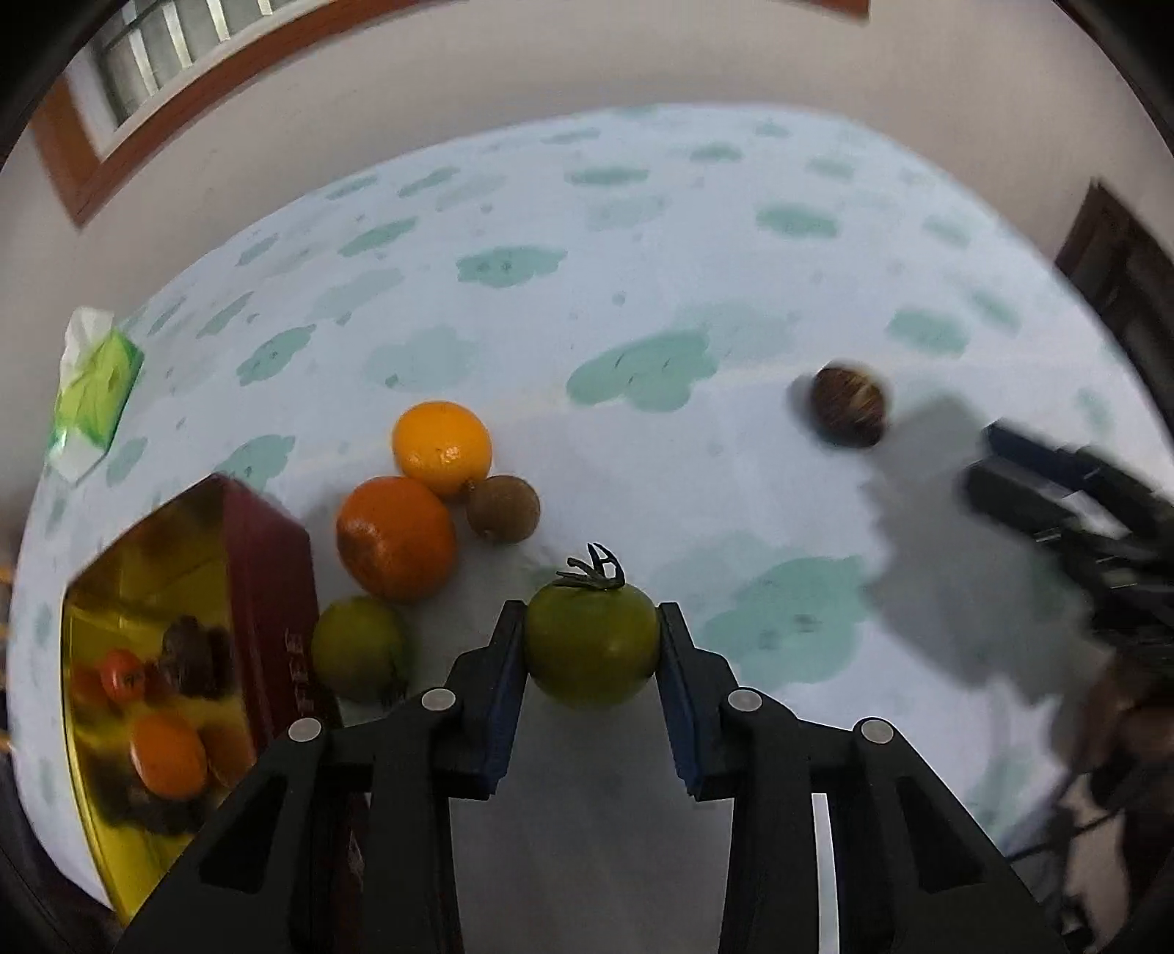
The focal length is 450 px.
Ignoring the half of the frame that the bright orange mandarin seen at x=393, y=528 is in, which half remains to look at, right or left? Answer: Right
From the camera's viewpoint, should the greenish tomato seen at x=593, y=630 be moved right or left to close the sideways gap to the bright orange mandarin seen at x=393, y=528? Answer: Left
